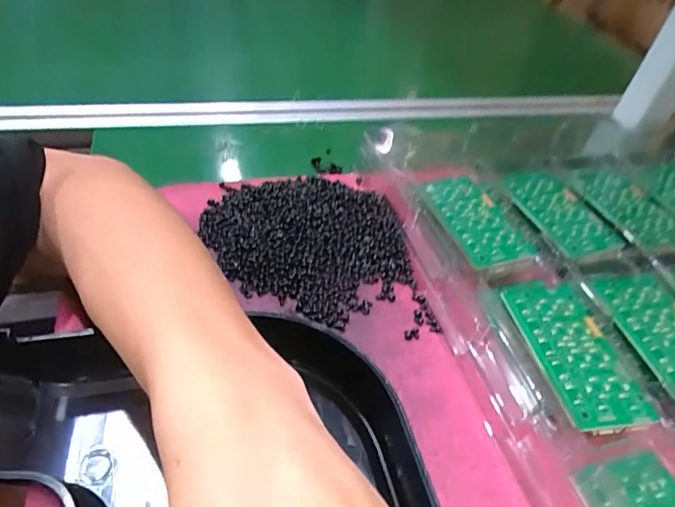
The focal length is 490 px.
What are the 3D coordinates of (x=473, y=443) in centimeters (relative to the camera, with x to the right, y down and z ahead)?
(7.1, 10.0, 25.5)

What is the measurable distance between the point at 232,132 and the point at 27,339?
11.44 inches

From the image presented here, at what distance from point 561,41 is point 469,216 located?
125.3 centimetres

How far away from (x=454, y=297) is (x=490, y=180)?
0.459 feet

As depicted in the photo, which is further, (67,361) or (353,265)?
(353,265)

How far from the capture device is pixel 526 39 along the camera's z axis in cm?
130.5

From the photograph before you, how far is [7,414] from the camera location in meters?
0.221

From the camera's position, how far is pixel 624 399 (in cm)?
25.5

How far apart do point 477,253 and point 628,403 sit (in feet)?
0.388

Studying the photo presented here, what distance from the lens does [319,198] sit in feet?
1.158

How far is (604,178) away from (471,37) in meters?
0.919

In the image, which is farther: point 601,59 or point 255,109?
point 601,59

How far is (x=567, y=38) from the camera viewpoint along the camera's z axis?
1342 mm

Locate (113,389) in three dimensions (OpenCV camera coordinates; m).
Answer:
(-0.116, 0.071, 0.249)

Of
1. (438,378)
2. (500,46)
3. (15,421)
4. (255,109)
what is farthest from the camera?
(500,46)

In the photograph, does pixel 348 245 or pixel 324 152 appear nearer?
pixel 348 245

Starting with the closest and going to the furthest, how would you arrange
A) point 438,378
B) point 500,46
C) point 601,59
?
point 438,378 → point 500,46 → point 601,59

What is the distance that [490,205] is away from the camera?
0.361m

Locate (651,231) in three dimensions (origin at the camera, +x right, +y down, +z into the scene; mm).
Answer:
(233, -16, 367)

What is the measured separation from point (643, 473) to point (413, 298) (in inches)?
5.91

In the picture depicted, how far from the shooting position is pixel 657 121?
1.725 ft

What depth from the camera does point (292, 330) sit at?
0.244m

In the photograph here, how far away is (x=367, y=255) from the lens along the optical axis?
33.3 centimetres
